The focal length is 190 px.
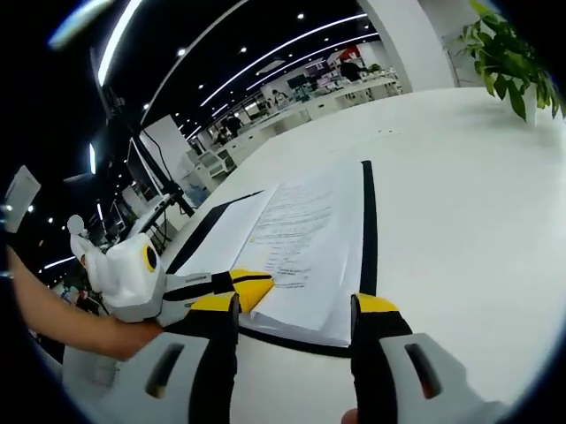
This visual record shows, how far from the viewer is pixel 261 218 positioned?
0.34 m

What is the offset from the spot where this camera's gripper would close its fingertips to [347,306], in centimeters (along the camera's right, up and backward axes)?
(4.4, -1.5, -1.4)

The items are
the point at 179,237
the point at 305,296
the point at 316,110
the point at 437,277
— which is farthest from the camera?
the point at 316,110

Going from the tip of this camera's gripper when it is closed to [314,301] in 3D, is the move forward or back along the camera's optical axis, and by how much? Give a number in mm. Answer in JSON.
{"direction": "forward", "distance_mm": 33}

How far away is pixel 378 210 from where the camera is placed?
220 mm

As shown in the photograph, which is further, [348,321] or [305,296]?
[305,296]

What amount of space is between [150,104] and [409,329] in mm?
4490

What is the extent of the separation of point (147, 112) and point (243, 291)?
15.153ft

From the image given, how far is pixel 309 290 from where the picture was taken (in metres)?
0.17

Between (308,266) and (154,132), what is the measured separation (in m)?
4.95

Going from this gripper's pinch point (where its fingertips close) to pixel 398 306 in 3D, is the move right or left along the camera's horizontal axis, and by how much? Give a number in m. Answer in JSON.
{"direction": "right", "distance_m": 0.087}

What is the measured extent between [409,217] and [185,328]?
22.8 centimetres

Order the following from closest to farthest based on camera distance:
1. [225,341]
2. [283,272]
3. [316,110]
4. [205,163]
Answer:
[225,341], [283,272], [316,110], [205,163]

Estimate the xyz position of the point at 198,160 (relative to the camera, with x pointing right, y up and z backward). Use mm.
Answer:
(-1737, 1055, -3137)

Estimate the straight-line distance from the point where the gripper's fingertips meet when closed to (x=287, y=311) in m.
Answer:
0.05

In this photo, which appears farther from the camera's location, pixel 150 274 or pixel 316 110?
pixel 316 110

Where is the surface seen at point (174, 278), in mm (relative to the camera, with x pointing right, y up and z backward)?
(-138, -76, -184)

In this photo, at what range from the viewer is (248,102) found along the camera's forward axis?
207.45 inches

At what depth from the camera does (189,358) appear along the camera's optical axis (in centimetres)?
4.5

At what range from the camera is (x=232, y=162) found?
313.2cm

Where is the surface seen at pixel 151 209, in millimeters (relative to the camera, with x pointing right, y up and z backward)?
(-478, 21, -516)

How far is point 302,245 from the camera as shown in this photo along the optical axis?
22.9 cm

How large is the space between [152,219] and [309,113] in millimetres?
2217

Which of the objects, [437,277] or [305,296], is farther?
[305,296]

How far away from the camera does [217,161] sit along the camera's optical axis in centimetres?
303.3

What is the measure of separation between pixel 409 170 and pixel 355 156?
143 millimetres

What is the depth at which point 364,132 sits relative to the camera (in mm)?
459
